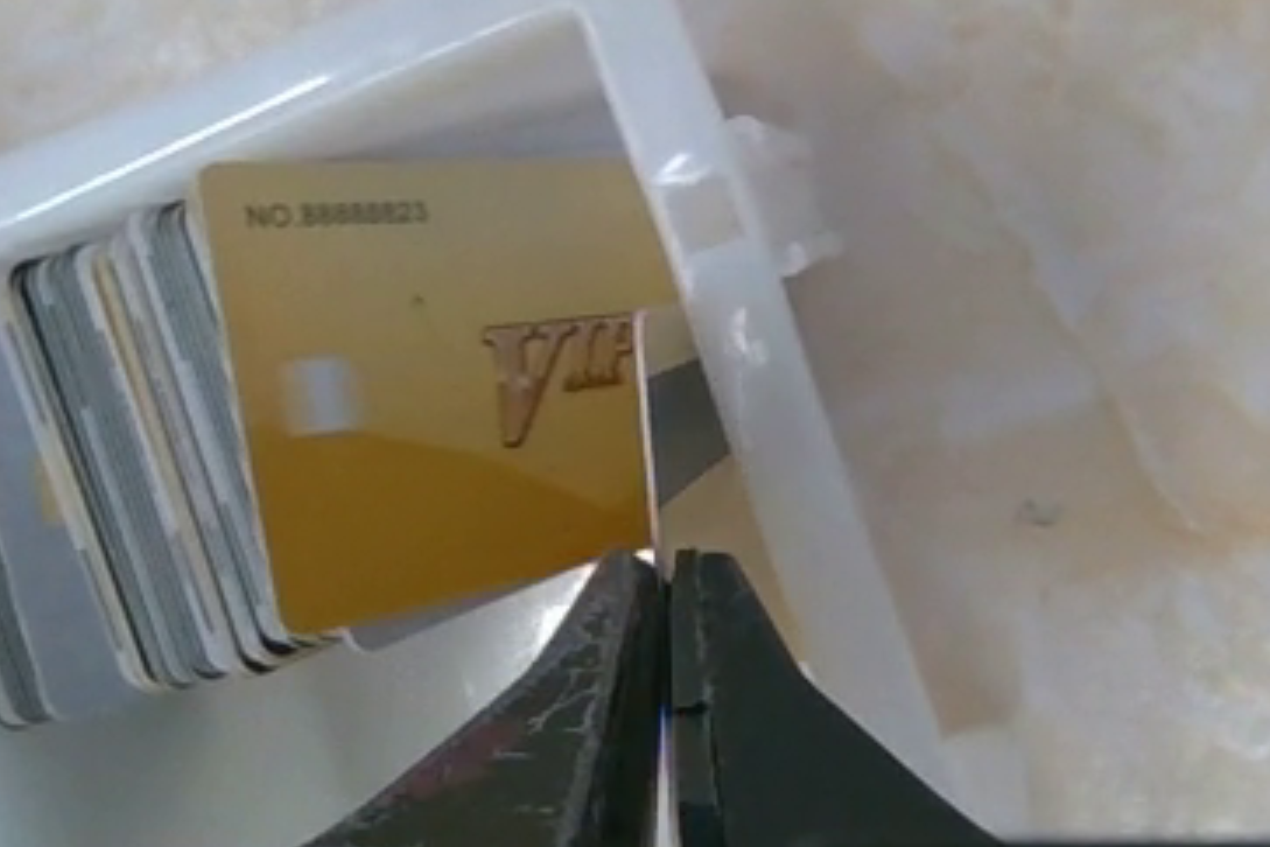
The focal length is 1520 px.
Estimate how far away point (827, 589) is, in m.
0.16
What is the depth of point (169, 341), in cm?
17.5
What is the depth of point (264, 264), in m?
0.15
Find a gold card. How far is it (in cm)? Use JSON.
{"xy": [432, 285], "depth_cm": 15.8}
